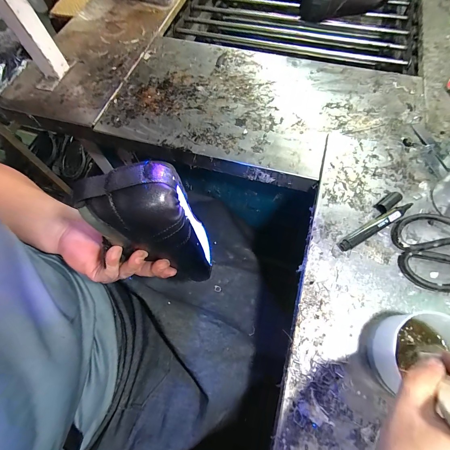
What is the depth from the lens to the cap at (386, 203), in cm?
36.8
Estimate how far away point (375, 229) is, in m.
0.347
